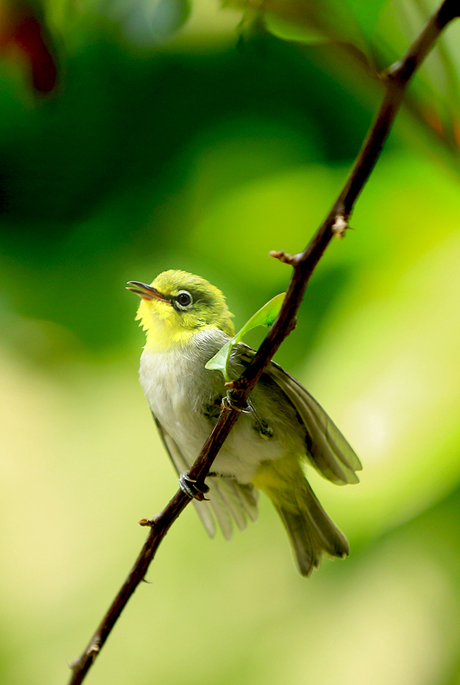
Width-wise, the white-eye bird at 253,435 comes in at 4.8 cm.
At its longest, the white-eye bird at 253,435 measures roughly 11.4 cm.
In this image, the depth of the white-eye bird at 253,435 is roughly 24.6 cm.
